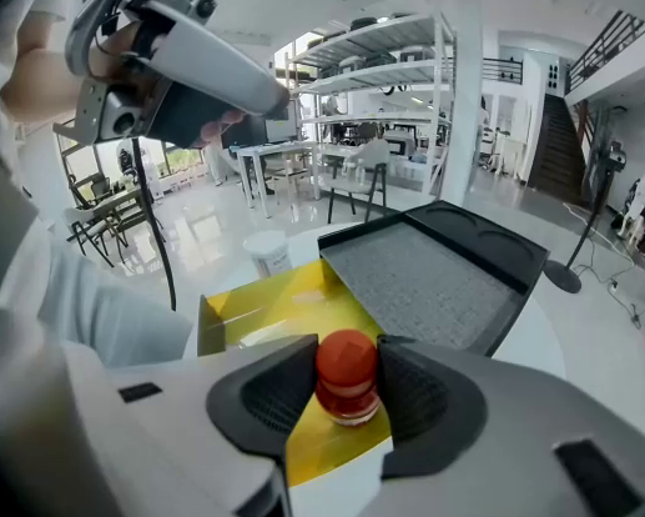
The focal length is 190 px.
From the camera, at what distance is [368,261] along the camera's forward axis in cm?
21.5

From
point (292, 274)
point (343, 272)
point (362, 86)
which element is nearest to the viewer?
point (343, 272)

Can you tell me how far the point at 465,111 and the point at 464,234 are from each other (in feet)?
6.166

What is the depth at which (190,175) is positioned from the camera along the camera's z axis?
3.967 m

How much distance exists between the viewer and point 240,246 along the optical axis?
1812mm

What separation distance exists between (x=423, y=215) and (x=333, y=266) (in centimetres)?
17.0

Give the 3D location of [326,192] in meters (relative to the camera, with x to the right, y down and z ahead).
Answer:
(0.044, -0.970, 2.688)

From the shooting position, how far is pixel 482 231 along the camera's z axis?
0.211 m

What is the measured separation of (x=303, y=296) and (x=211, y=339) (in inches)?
4.74

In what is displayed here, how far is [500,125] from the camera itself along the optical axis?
354.6cm

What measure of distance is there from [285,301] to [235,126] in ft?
8.215

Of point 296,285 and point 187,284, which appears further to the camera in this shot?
point 187,284

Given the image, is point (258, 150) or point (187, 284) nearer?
point (187, 284)

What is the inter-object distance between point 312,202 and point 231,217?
1.091 meters

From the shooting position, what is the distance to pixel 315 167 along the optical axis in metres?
2.298

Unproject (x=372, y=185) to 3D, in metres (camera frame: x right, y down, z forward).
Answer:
(0.376, -0.559, 1.338)

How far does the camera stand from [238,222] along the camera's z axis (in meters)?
2.218

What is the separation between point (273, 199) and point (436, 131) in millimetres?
2250

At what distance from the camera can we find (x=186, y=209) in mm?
2912

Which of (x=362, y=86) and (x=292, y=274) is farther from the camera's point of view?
(x=362, y=86)

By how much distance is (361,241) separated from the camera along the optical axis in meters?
0.250

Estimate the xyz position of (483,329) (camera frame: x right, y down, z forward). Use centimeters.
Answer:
(13.7, 6.5, 12.5)

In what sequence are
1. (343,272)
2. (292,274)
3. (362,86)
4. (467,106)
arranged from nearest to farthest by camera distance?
1. (343,272)
2. (292,274)
3. (467,106)
4. (362,86)
